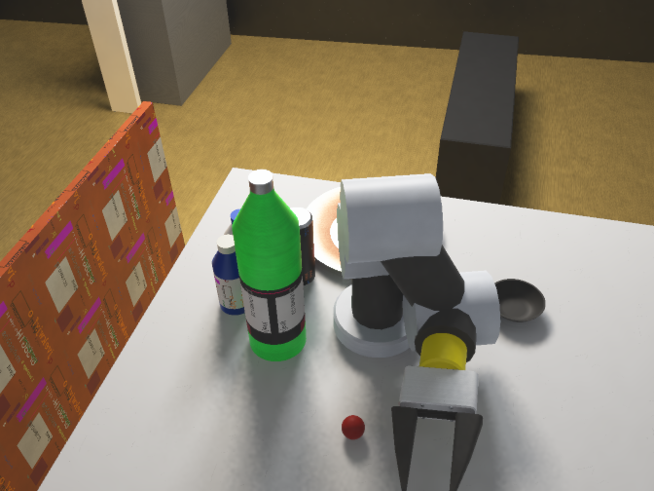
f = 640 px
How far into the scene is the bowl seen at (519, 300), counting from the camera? 1047mm from the camera.
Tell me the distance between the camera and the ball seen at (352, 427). Somewhere near 853mm.
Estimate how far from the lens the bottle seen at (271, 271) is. Somewhere near 842mm.
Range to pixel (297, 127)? Close to 2879mm.
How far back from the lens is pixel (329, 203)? Pixel (329, 203) sits about 1227mm away.
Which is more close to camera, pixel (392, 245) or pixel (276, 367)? Pixel (392, 245) is nearer the lens.
